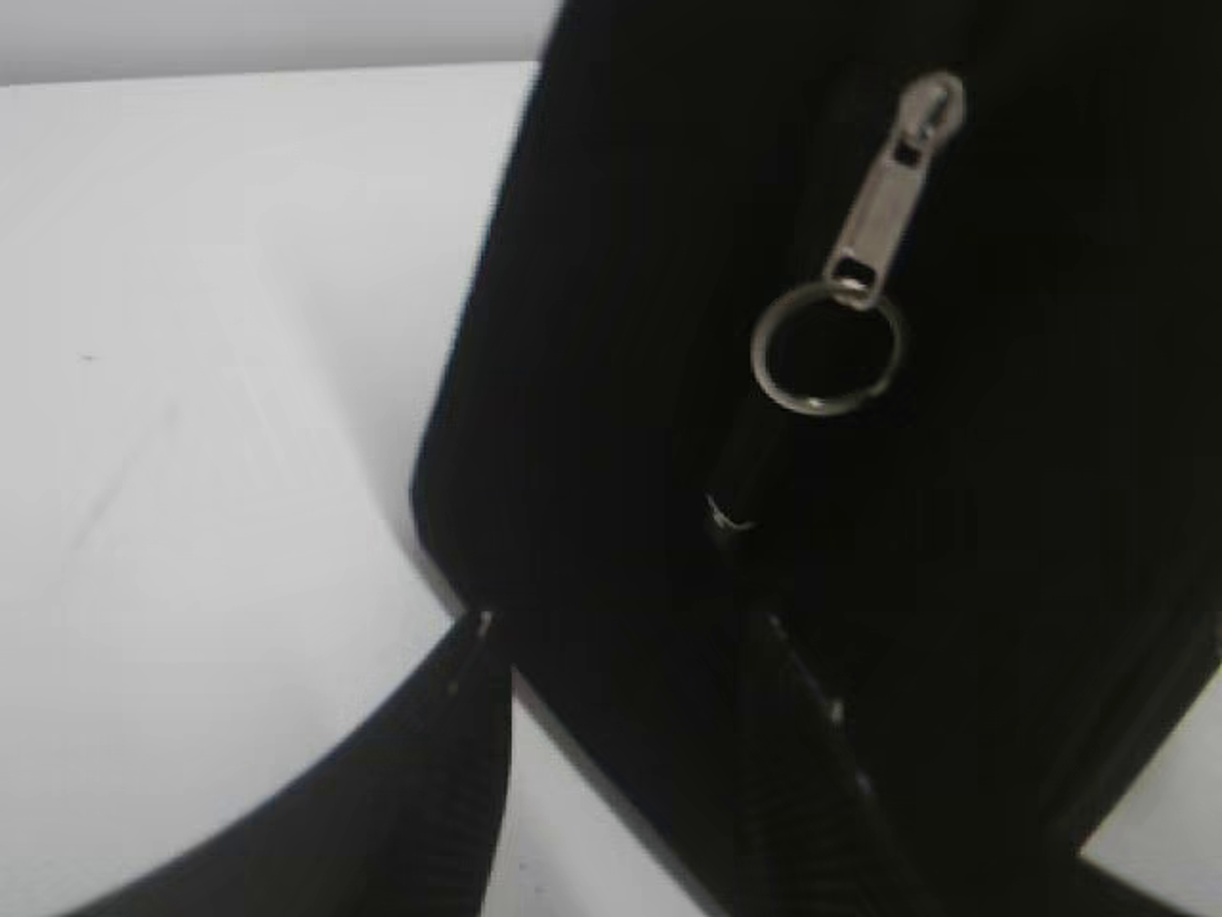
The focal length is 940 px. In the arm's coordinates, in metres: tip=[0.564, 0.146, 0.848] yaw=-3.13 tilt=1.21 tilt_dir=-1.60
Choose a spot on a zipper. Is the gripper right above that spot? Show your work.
Zipper: at (883, 213)
Spot straight below the gripper: (577, 915)
Gap right in the image ≈ 0.033 m
Gap up in the image ≈ 0.053 m
Image right, in the arm's axes = (cos(yaw), sin(yaw)) = (cos(-3.13), sin(-3.13)) = (-1.000, -0.012)
Image up, in the arm's axes = (-sin(yaw), cos(yaw)) = (0.012, -1.000)
Move = gap right × image right + gap up × image up = 0.033 × (-1.000, -0.012) + 0.053 × (0.012, -1.000) = (-0.032, -0.053) m
New position = tip + move = (0.564, 0.146) + (-0.032, -0.053) = (0.532, 0.093) m
Distance to move = √((-0.032)² + (-0.053)²) = 0.062 m
Lined up (within 0.02 m)? 0.062 ≥ 0.02, so no
